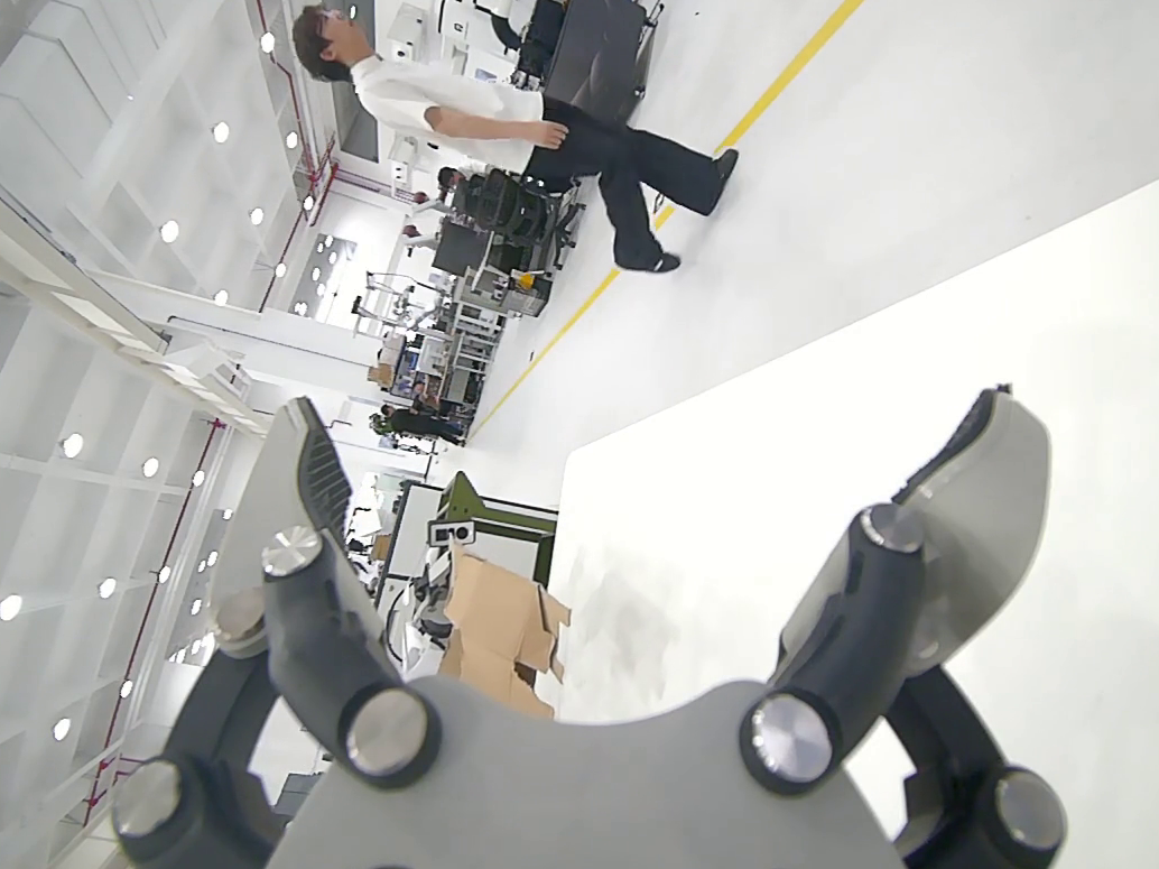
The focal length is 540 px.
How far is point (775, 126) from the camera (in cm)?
173.2
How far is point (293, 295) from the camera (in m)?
5.694
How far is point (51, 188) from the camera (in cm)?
358.5
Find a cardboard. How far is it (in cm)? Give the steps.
Pixel: (507, 620)
Opposite edges: (453, 625), (559, 639)
Apparent size = √((559 − 453)² + (639 − 625)²) = 107 px
True size ≈ 11.5 cm
Depth = focal length × true size ÷ apparent size = 540 × 11.5 ÷ 107 = 58.0 cm
